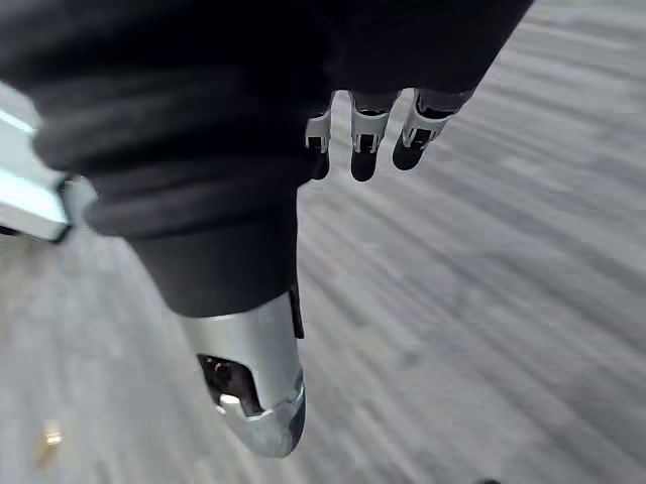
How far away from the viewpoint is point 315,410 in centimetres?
59.4

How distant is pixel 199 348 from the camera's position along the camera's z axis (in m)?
0.067

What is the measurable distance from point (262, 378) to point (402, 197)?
0.691 meters

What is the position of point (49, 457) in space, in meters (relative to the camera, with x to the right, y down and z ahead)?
(-0.799, 0.618, 0.897)

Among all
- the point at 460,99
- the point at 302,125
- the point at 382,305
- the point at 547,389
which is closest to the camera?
the point at 302,125

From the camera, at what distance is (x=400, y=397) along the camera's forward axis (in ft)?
1.755

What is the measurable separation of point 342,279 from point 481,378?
0.320 m

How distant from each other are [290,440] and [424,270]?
57.6 centimetres

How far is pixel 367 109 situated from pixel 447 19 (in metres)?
0.088

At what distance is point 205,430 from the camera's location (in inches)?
27.57

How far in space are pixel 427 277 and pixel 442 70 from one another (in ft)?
1.859

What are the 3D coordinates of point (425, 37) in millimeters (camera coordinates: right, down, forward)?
(24, -47, 67)

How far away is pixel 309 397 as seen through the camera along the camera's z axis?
0.612 meters

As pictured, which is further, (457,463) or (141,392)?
(141,392)

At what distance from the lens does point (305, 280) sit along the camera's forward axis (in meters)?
0.737

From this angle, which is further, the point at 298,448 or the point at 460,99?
the point at 298,448

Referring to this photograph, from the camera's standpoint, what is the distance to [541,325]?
489 mm

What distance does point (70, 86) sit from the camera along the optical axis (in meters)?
0.042

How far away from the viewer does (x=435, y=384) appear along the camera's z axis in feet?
1.705

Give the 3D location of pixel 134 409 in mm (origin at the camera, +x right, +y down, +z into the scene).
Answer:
(-490, 428, 827)

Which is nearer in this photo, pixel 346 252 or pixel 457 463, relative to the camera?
pixel 457 463

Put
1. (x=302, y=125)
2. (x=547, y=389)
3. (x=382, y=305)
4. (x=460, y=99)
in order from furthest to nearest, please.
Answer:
(x=382, y=305)
(x=547, y=389)
(x=460, y=99)
(x=302, y=125)

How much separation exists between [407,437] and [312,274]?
1.240ft
